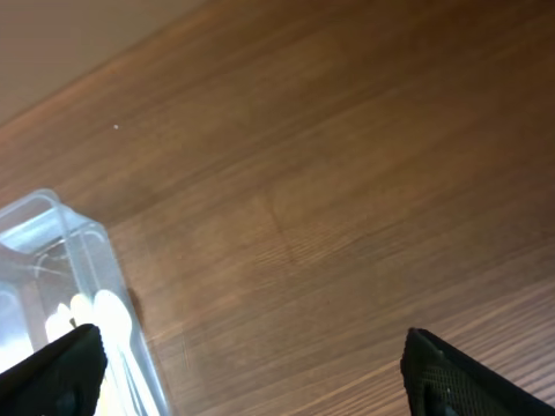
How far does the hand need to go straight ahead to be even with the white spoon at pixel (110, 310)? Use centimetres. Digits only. 26.9
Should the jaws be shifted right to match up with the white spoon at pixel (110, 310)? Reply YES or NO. NO
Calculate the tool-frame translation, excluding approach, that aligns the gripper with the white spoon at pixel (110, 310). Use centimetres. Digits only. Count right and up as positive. [-16.5, -21.6]
